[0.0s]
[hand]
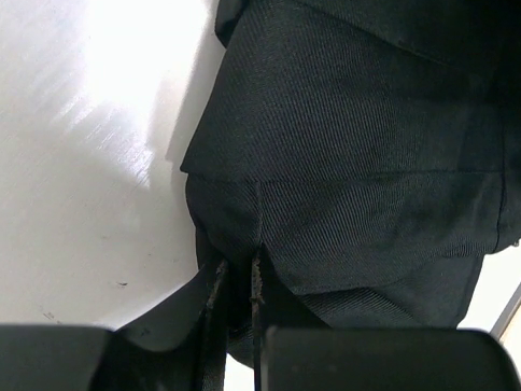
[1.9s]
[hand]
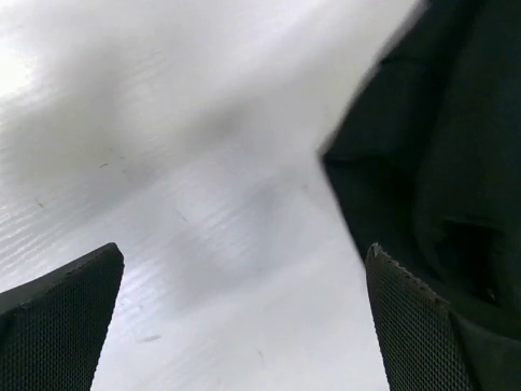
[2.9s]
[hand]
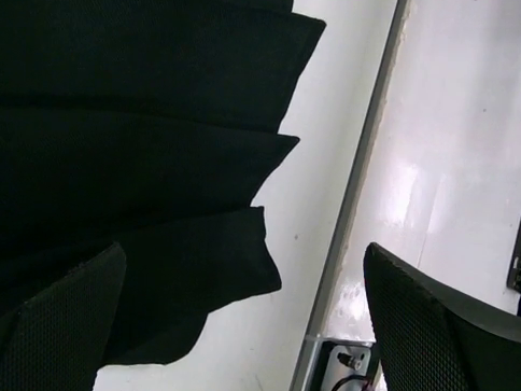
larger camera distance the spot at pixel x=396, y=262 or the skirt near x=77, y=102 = the skirt near x=77, y=102
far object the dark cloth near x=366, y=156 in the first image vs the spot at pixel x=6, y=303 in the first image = the dark cloth near x=366, y=156 in the first image
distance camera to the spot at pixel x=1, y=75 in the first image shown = 9.9cm
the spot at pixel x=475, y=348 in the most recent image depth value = 7.0cm
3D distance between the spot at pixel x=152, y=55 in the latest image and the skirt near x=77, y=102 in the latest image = 4.3cm
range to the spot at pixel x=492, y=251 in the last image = 63.9cm
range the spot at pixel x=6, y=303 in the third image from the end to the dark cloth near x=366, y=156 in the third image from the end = 12.1cm
